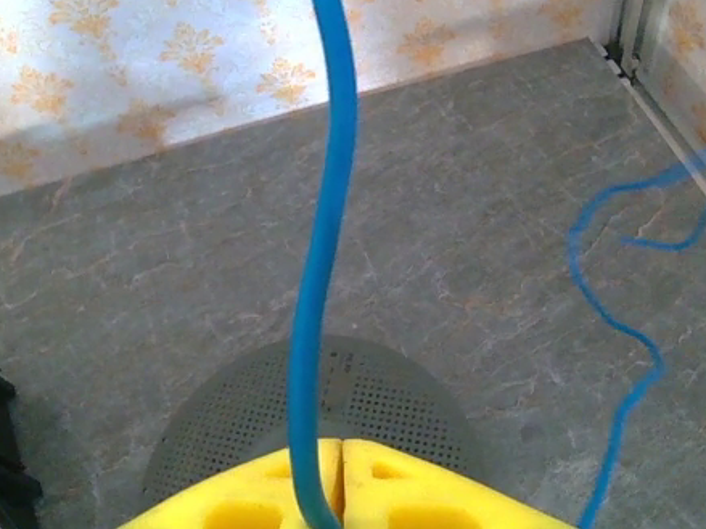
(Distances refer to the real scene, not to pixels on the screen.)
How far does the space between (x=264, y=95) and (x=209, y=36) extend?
0.275 ft

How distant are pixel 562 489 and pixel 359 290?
20.2 centimetres

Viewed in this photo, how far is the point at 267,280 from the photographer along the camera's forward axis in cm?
52.2

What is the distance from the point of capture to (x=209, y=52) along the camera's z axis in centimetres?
56.6

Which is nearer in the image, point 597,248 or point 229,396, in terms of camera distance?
point 229,396

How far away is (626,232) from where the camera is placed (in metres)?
0.491

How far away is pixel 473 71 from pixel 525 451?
0.377 m

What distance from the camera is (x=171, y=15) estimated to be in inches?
20.85

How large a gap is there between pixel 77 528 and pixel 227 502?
428mm

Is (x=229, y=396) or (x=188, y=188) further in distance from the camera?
(x=188, y=188)

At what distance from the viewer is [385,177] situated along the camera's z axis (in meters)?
0.564

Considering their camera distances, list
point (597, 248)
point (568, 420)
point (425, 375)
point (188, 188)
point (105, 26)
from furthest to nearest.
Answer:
1. point (188, 188)
2. point (105, 26)
3. point (597, 248)
4. point (568, 420)
5. point (425, 375)

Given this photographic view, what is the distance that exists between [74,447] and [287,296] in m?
0.193

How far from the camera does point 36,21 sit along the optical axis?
0.509 m

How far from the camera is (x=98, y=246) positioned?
57.5 centimetres

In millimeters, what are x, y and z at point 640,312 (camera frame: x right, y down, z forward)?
(206, 34, 452)

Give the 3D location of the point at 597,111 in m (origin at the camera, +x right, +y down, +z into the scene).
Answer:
(0.222, -0.139, 0.565)

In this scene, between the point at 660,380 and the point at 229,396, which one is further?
the point at 660,380

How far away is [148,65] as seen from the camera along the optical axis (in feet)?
1.848

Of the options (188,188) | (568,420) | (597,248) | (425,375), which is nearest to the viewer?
(425,375)

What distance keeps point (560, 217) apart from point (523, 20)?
0.226 m

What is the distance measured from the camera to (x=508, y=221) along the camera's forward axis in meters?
0.515

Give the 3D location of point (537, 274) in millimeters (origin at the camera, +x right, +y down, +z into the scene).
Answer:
(141, 7, 483)
